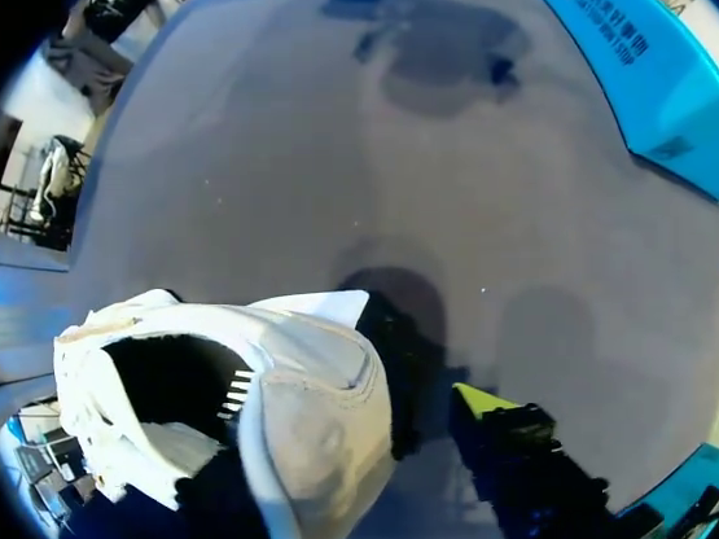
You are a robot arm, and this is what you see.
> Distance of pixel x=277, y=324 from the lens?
3.3 inches
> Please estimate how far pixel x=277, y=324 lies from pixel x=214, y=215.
5.1 inches
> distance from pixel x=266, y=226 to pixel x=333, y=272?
2.1 inches
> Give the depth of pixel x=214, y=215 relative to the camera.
6.8 inches
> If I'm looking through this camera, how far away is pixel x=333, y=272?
6.2 inches
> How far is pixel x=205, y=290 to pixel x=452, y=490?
8.7 inches
